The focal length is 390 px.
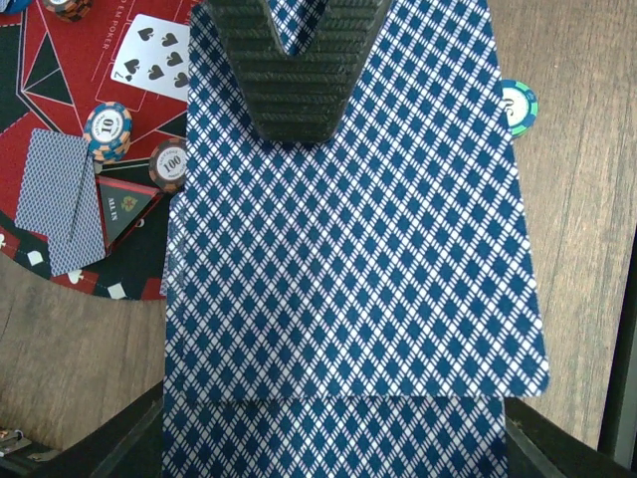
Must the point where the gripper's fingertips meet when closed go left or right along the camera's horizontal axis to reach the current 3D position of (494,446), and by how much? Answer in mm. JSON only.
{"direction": "right", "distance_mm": 28}

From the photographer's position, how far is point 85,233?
307 millimetres

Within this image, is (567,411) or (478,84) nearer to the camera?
(478,84)

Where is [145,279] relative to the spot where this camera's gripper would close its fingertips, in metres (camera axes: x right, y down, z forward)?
(-0.137, -0.006, 0.204)

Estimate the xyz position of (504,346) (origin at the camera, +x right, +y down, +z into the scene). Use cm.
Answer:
(2.9, 1.7, 6.3)

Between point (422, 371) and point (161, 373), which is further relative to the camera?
point (161, 373)

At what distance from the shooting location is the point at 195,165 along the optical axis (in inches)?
3.05

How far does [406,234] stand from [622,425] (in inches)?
10.07

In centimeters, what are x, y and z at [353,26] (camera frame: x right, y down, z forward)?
(0.5, -3.6, 6.5)

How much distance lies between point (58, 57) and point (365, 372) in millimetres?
411

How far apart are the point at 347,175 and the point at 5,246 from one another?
373mm

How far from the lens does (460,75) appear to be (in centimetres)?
7.6

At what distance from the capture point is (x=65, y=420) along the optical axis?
11.76 inches

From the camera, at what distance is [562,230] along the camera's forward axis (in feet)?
0.824

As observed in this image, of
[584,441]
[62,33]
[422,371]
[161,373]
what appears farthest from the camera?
[62,33]

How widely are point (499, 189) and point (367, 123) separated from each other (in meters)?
0.027

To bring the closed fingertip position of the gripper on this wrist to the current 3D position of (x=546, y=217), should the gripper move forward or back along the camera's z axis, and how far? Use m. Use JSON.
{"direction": "forward", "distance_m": 0.159}

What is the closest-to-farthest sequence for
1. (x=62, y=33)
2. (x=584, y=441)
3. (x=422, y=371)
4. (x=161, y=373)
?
(x=422, y=371) < (x=584, y=441) < (x=161, y=373) < (x=62, y=33)

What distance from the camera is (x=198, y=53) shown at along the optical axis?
83mm

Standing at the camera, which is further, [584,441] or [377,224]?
[584,441]

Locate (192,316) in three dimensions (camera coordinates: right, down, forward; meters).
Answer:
(-0.024, 0.014, 0.071)

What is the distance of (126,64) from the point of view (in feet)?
1.066

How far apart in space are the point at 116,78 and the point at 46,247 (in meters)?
0.153

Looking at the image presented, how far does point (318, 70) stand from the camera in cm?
6.8

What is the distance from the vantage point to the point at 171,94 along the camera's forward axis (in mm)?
314

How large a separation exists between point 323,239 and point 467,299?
2.7 cm

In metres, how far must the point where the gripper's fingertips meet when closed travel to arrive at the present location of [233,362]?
0.033
